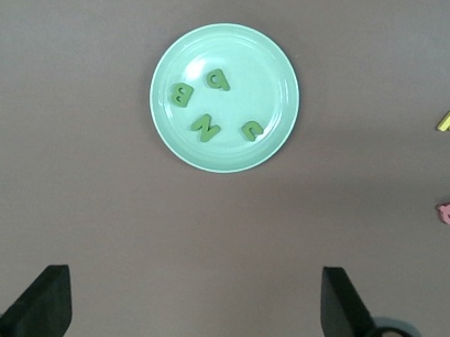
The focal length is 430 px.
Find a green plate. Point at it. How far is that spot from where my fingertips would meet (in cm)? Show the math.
Where the fingertips would meet: at (195, 291), depth ≈ 16.4 cm
Green plate: at (225, 39), depth ≈ 57.6 cm
Ahead = object depth - fingertip depth = 57.6 - 16.4 = 41.2 cm
Right of the fingertips ≈ 1.4 cm
Down from the fingertips ≈ -18.5 cm
Total distance = sqrt(ahead^2 + right^2 + down^2) = sqrt(41.2^2 + 1.4^2 + (-18.5)^2) = 45.2 cm
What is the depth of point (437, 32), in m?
0.579
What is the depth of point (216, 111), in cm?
59.4
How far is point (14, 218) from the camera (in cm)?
62.5
